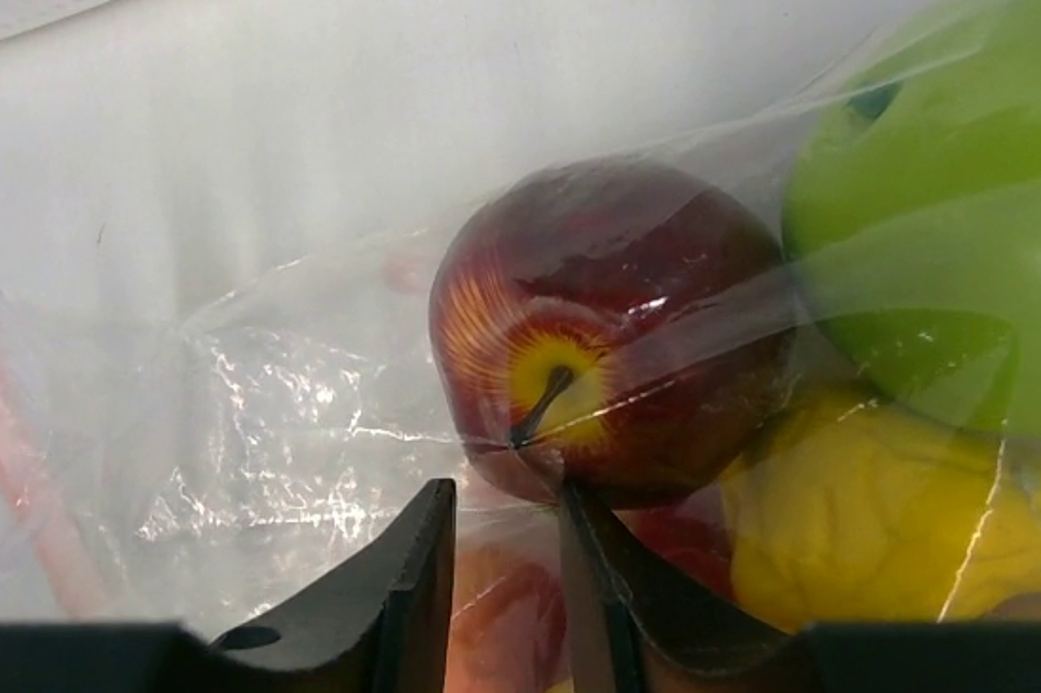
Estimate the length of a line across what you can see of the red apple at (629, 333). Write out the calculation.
True size: about 6.9 cm
Edge pixels: (432, 333), (791, 333)
Size in pixels = 791 - 432 = 359 px
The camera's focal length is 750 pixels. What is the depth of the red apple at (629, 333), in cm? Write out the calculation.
Distance = focal length * true size / size in pixels = 750 * 6.9 / 359 = 14.4 cm
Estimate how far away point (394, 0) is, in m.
0.243
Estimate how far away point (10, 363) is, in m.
0.338
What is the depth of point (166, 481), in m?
0.305
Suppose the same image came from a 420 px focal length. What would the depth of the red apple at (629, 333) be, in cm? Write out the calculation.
Distance = focal length * true size / size in pixels = 420 * 6.9 / 359 = 8.1 cm
